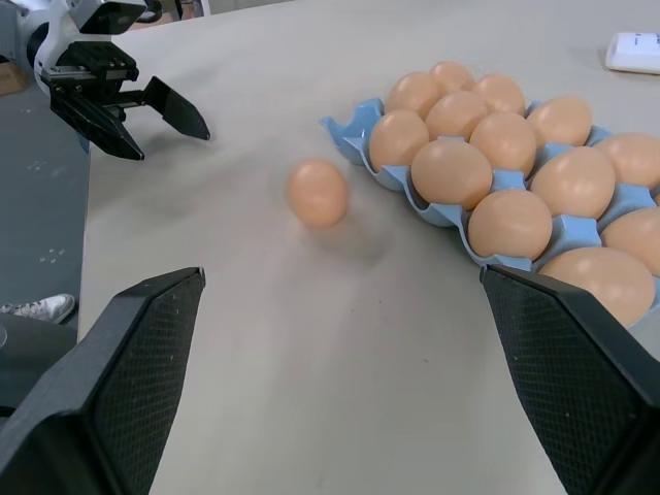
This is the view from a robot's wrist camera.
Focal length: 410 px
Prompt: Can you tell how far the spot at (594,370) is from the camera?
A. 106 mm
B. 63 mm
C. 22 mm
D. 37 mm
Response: B

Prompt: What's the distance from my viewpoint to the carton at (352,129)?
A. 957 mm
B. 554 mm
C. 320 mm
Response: C

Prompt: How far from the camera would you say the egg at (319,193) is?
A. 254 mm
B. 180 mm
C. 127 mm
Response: A

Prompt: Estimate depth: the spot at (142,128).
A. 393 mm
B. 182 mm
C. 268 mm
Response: A

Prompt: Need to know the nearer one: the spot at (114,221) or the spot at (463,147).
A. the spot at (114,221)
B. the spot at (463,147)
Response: B

